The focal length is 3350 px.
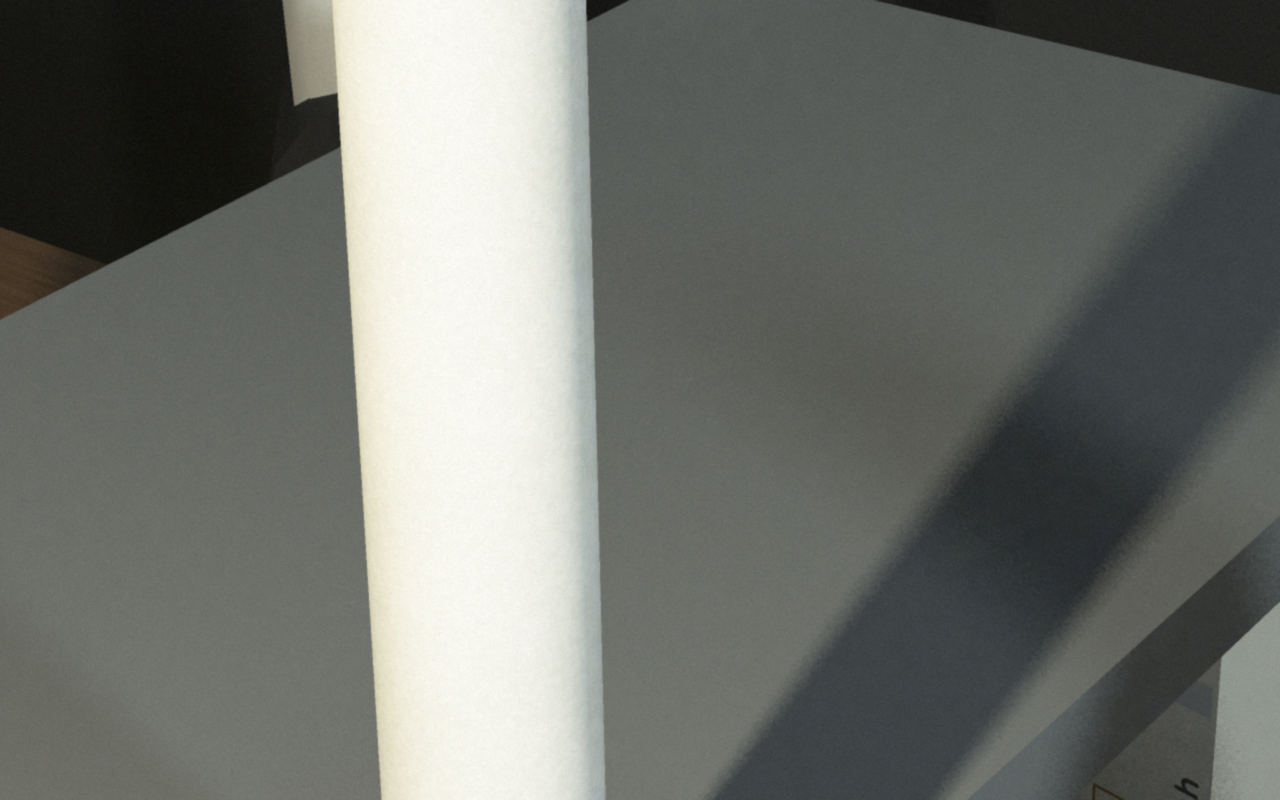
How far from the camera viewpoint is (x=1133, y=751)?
545 mm

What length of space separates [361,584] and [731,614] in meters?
0.049

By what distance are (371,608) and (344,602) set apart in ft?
0.457

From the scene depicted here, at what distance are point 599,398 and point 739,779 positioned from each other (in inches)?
3.89

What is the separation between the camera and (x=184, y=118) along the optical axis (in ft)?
3.713

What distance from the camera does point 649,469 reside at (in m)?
0.462

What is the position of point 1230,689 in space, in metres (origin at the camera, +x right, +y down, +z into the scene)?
(0.093, 0.046, 0.528)

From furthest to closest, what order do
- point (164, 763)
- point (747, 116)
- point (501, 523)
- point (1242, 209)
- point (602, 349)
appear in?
point (747, 116)
point (1242, 209)
point (602, 349)
point (164, 763)
point (501, 523)

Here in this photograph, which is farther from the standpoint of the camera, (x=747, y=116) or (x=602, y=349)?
(x=747, y=116)

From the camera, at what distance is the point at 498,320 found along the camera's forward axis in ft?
0.893

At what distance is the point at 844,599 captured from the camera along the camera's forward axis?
430mm

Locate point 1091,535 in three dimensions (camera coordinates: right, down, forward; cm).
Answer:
(6.0, 1.8, 44.4)

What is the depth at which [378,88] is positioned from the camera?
0.265 m

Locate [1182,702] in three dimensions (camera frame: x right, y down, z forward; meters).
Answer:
(0.086, 0.048, 0.533)

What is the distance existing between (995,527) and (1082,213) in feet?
0.337

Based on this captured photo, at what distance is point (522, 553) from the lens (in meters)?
0.283

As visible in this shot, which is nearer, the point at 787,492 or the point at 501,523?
the point at 501,523

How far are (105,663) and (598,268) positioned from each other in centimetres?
12.8

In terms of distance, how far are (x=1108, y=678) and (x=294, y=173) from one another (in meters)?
0.194

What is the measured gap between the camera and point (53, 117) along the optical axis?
117.4 centimetres

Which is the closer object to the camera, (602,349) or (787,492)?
(787,492)

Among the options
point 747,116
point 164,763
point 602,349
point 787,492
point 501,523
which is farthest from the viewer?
point 747,116

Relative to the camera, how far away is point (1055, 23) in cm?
89.9
